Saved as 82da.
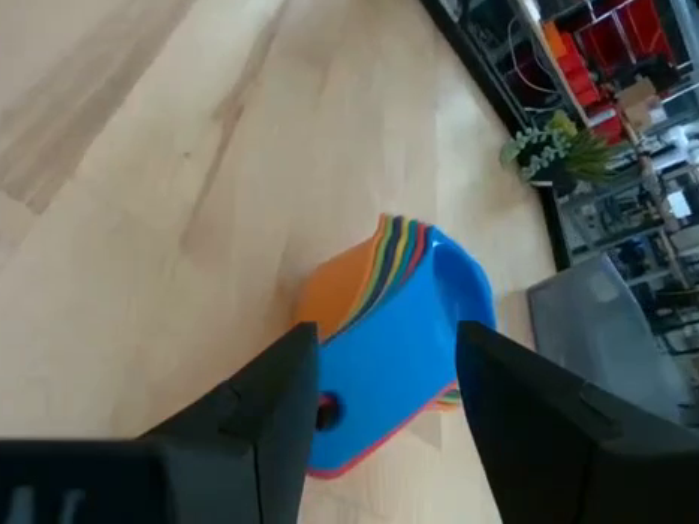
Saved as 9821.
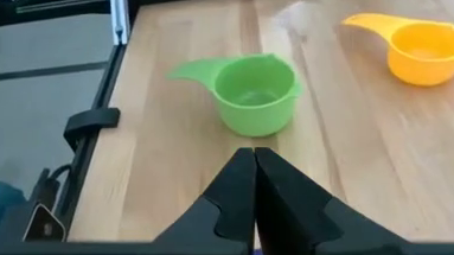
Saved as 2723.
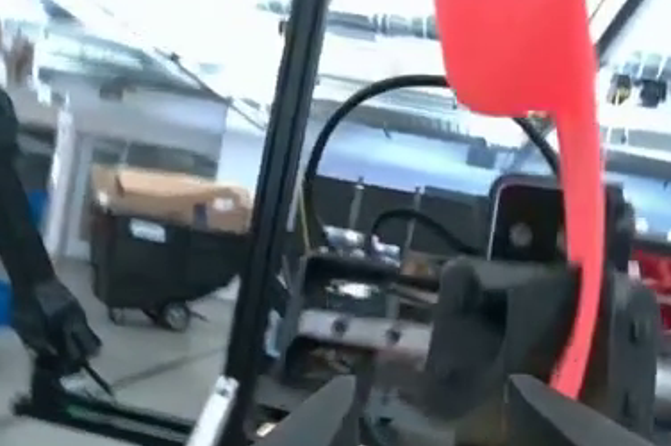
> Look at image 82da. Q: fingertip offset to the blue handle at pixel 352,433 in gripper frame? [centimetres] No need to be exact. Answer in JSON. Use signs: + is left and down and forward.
{"left_cm": 1, "down_cm": 4, "forward_cm": 1}
